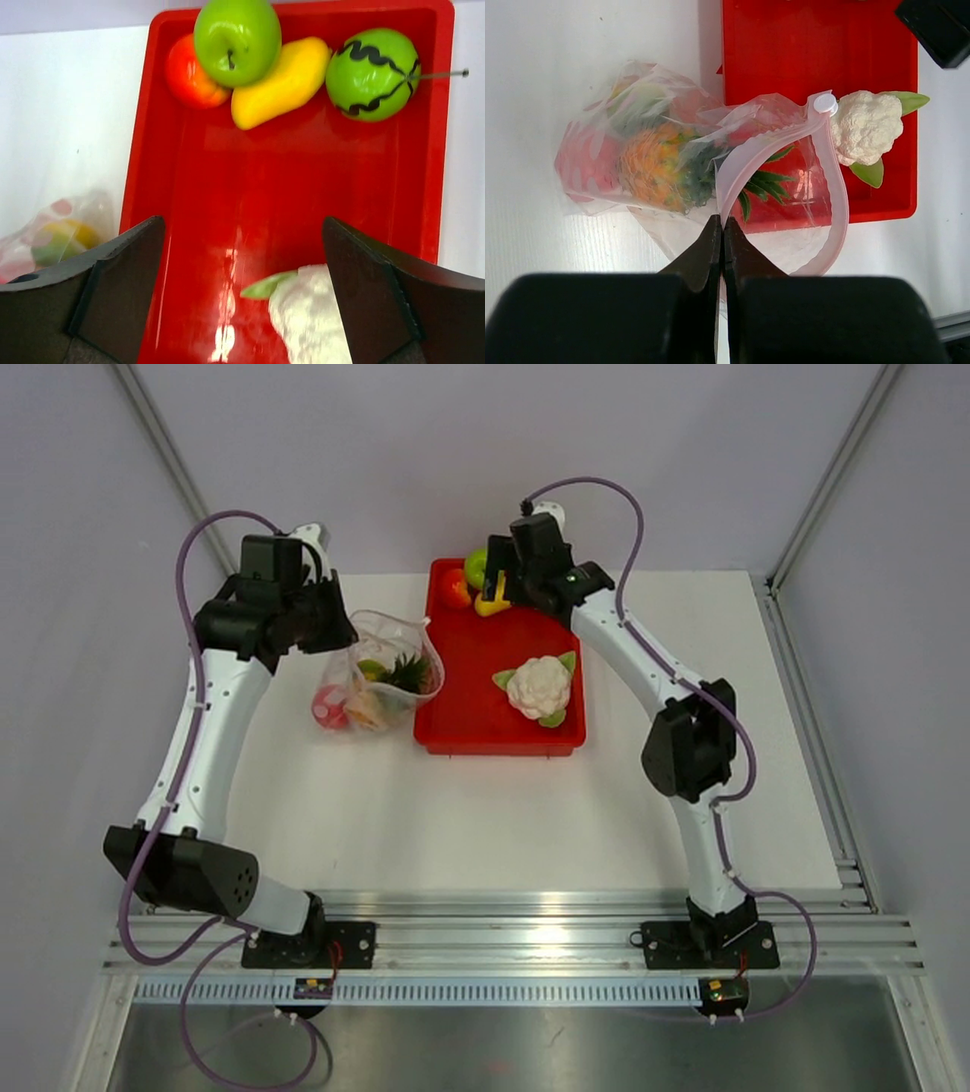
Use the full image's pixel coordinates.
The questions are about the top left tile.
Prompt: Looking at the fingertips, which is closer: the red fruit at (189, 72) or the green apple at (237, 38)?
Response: The green apple.

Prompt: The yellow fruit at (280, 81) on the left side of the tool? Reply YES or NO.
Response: NO.

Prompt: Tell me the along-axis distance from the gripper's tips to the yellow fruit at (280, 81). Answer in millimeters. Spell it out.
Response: One hundred eighty-two millimetres.

